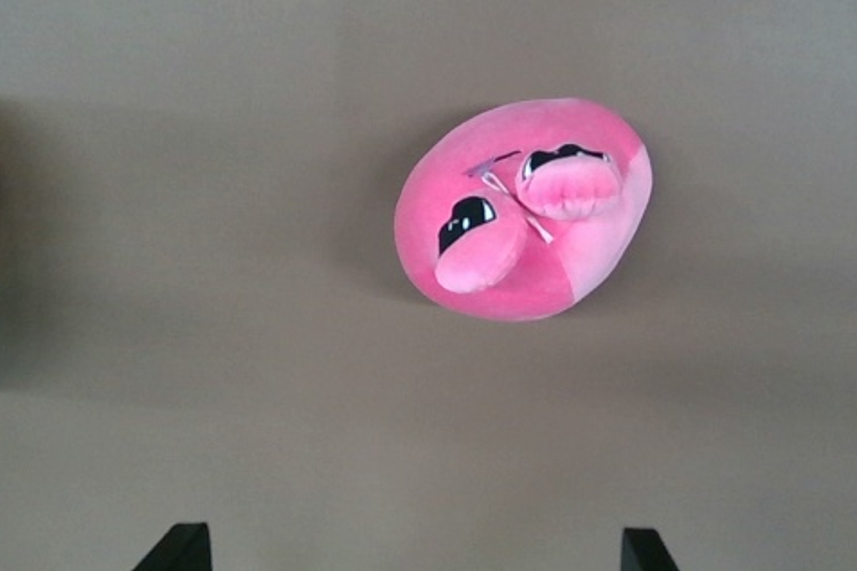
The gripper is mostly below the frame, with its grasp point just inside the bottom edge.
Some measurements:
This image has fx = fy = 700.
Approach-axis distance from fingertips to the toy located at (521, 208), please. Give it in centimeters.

The toy located at (521, 208): 24.2cm.

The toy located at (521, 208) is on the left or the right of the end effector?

From what I can see, right.

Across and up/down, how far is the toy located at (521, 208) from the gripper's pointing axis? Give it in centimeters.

Shift 4.2cm to the right and 7.9cm up.

